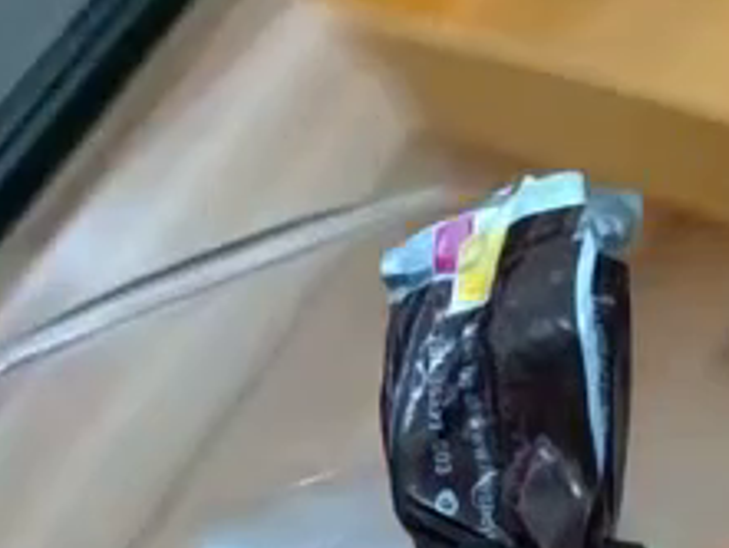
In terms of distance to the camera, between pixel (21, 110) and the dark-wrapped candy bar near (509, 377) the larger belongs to pixel (21, 110).
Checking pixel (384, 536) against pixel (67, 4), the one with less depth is pixel (384, 536).
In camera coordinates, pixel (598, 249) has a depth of 11.2 centimetres.
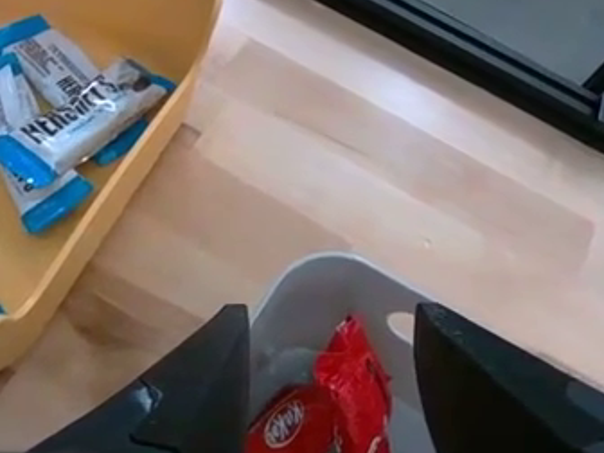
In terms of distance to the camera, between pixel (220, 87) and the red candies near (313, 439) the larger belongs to pixel (220, 87).
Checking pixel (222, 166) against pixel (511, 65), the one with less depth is pixel (222, 166).
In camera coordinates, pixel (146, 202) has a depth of 28.3 centimetres.
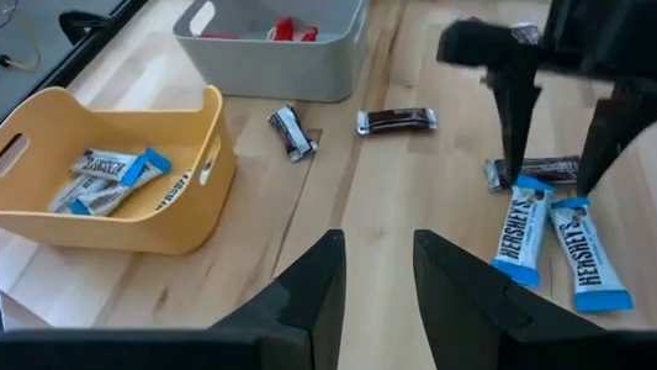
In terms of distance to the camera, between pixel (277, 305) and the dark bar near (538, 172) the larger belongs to the dark bar near (538, 172).
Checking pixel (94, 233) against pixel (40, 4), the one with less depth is pixel (94, 233).
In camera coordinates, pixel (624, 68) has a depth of 19.4 centimetres.
